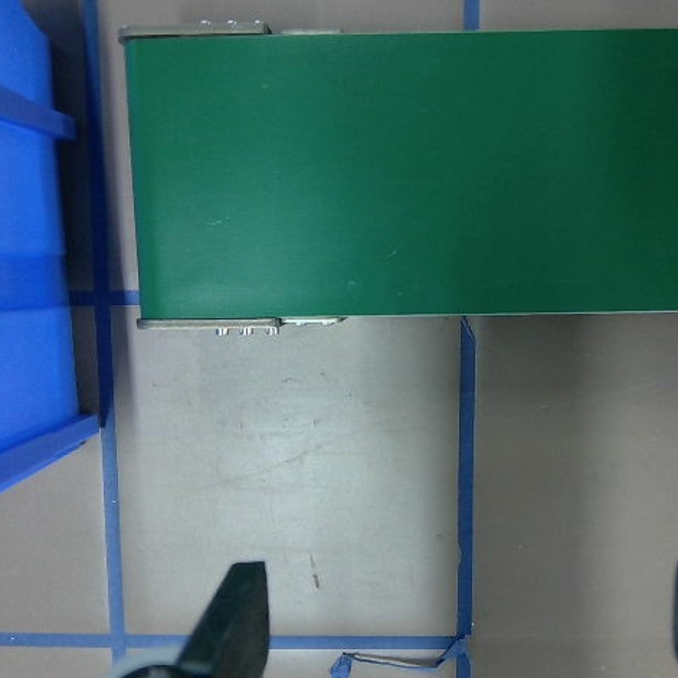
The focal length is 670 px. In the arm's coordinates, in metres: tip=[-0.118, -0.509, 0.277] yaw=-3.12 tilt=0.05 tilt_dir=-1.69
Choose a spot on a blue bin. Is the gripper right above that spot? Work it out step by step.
Blue bin: at (23, 422)
Where the gripper would land: (444, 395)
Offset right in the picture: about -0.240 m
Offset up in the picture: about -0.001 m
Picture right, in the arm's axes = (cos(yaw), sin(yaw)) = (cos(-3.12), sin(-3.12)) = (-1.000, -0.022)
Picture up, in the arm's axes = (-sin(yaw), cos(yaw)) = (0.022, -1.000)
Move = offset right * picture right + offset up * picture up = -0.240 * (-1.000, -0.022) + (-0.001) * (0.022, -1.000) = (0.240, 0.006) m
Goal = tip + move = (-0.118, -0.509) + (0.240, 0.006) = (0.122, -0.503) m
Distance to move = sqrt(0.240^2 + 0.006^2) = 0.240 m
Lined up (within 0.02 m)? 0.240 >= 0.02, so no
